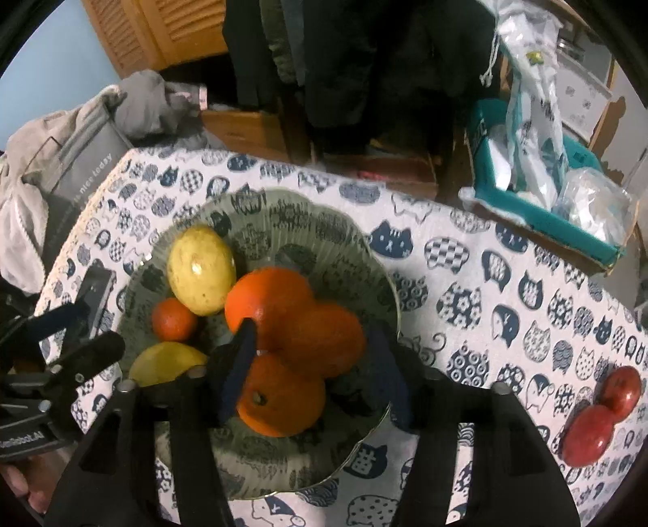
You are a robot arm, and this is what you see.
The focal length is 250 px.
- nearer item, the point at column 223, row 412 vs the point at column 294, row 68: point at column 223, row 412
- the point at column 351, row 336 distance from lens (mm): 150
- measured distance the point at column 294, row 68 to the point at column 351, row 336 (mm): 426
- more distant of the point at column 259, row 388 / the point at column 377, row 340: point at column 259, row 388
- Euclidean distance the point at column 486, row 170 to the point at column 259, row 388 (mm): 366
- depth to the point at column 220, row 356 (mm): 87
